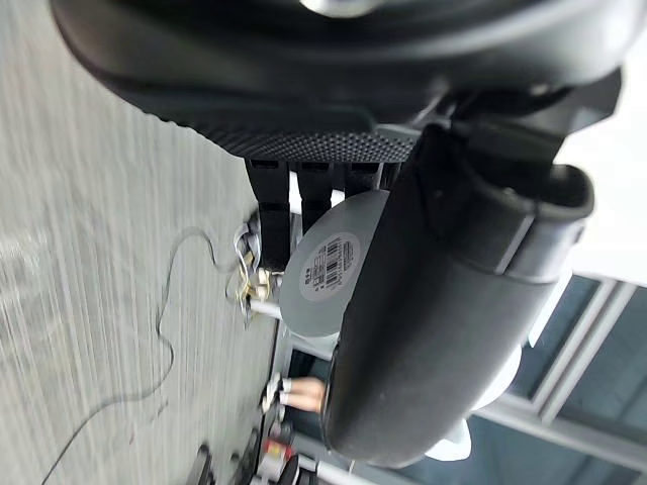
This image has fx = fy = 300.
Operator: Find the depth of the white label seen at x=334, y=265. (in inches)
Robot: 4.6 inches.
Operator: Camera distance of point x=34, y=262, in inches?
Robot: 27.4 inches.
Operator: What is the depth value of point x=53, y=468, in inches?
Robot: 34.0 inches.
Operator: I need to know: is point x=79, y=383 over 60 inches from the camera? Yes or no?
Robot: No.
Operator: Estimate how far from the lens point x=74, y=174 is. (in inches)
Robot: 28.7 inches.
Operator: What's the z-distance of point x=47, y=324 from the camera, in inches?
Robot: 29.9 inches.
